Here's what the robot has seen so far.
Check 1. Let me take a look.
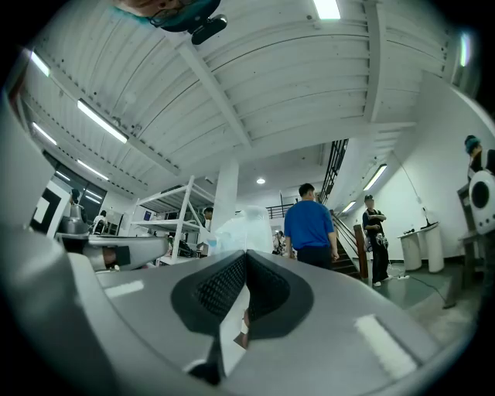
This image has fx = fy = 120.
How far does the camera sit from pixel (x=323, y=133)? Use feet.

4.7 ft

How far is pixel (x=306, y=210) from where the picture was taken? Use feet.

3.9 ft

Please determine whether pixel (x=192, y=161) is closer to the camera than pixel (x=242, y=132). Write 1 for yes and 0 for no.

0

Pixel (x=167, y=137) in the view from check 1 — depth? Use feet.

5.7 ft

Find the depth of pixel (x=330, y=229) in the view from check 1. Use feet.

3.4 ft

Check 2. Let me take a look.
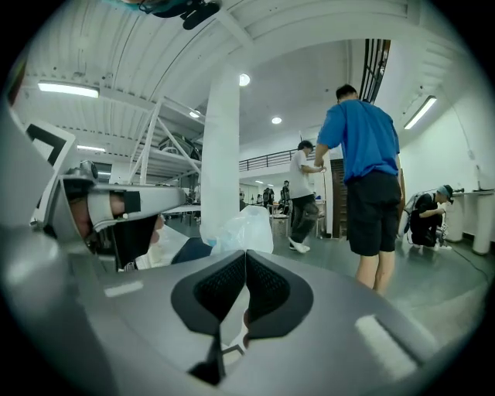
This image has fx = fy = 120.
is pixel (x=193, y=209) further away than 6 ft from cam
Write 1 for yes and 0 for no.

0

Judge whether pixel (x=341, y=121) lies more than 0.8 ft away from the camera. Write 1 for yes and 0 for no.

1

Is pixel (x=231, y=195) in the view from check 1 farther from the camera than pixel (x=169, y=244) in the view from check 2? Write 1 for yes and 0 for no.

1

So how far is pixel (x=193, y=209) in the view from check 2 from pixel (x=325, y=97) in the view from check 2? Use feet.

20.7 ft

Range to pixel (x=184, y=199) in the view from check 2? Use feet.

0.4 ft

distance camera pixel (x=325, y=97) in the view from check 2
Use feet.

11.8 ft

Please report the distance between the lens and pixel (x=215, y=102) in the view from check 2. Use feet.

2.9 ft

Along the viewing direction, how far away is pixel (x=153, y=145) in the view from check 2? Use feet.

4.1 ft

